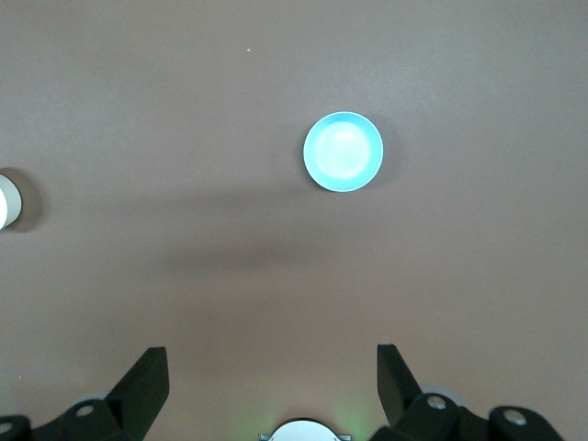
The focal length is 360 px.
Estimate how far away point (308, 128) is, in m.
0.572
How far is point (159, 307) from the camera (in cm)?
66.7
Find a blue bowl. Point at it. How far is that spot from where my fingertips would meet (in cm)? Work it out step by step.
Where the fingertips would meet: at (272, 351), depth ≈ 16.4 cm
Blue bowl: at (344, 146), depth ≈ 56.5 cm
Ahead = object depth - fingertip depth = 56.5 - 16.4 = 40.1 cm
Right of the fingertips ≈ 8.7 cm
Down from the fingertips ≈ -18.0 cm
Distance = sqrt(ahead^2 + right^2 + down^2) = sqrt(40.1^2 + 8.7^2 + (-18.0)^2) = 44.8 cm
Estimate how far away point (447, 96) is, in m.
0.543
